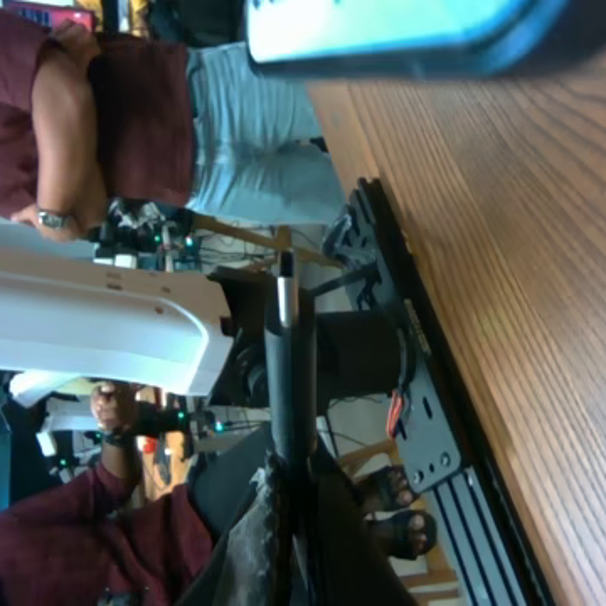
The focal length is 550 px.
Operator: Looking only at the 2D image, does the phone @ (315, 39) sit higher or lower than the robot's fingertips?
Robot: higher
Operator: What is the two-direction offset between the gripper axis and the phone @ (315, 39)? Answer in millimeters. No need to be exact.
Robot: right by 0 millimetres and up by 72 millimetres
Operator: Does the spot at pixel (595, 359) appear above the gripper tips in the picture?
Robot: yes
